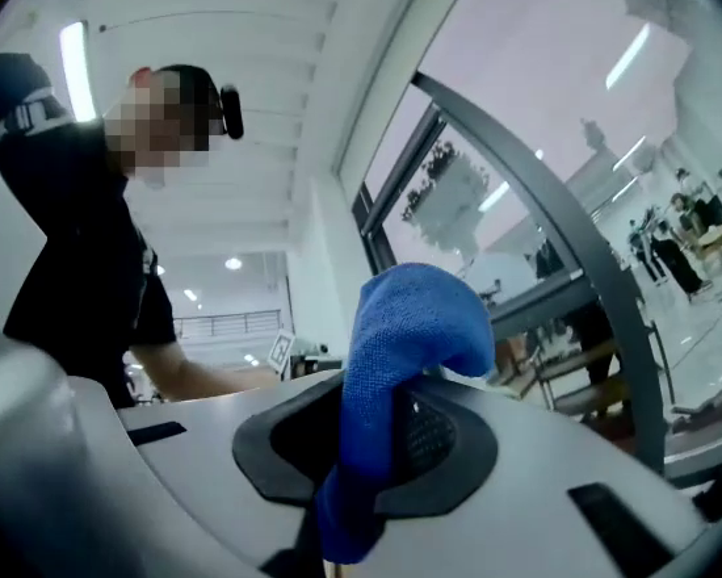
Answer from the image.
[request] Give me the range from the camera to the spot at pixel [490, 260].
[reply] 0.62 meters
[request] How much more remote from the camera is the spot at pixel [285, 293] than the spot at pixel [377, 214]?
[reply] 5.11 meters
[request] Distance of the spot at pixel [370, 92] from the lens?
[reply] 0.94 meters
[request] How far from the camera would you say the spot at pixel [509, 280] is?
[reply] 0.56 meters
[request] What is the distance between the camera and the spot at pixel [428, 407]?
[reply] 0.07 meters
[request] Tell me the distance from the camera to the spot at pixel [356, 381].
[reply] 0.08 meters
[request] I'm wondering how far the spot at pixel [377, 214] is from the spot at pixel [285, 293].
[reply] 5.75 meters
